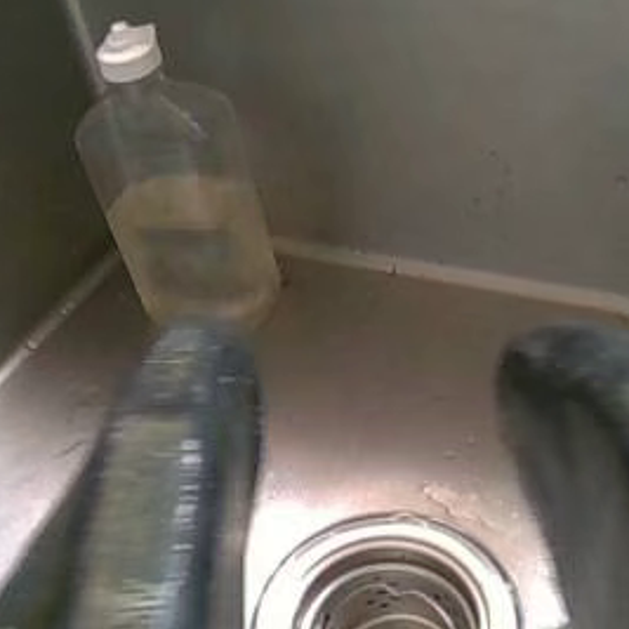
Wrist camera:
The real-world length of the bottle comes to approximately 6 inches.
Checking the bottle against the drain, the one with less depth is the drain.
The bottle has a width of 3 inches.
